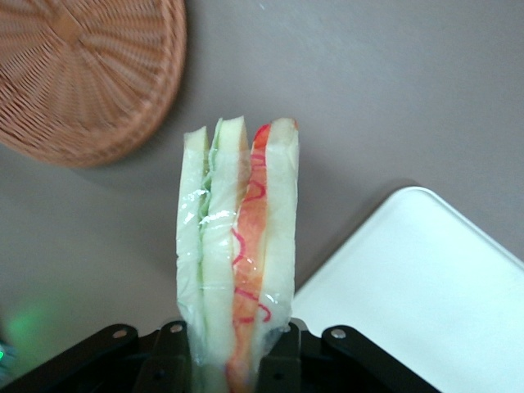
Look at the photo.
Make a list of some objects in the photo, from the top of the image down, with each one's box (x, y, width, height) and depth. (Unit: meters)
brown wicker basket: [0, 0, 186, 167]; 0.368 m
white tray: [293, 187, 231, 206]; 0.410 m

